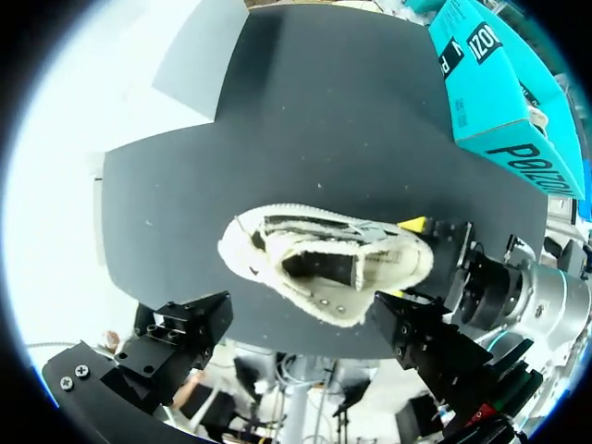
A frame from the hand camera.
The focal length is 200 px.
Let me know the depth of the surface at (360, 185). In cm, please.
24.3 cm
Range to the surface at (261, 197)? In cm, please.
26.0 cm
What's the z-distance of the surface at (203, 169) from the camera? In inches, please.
10.3 in
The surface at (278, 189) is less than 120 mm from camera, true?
no
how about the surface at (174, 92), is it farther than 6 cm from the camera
yes
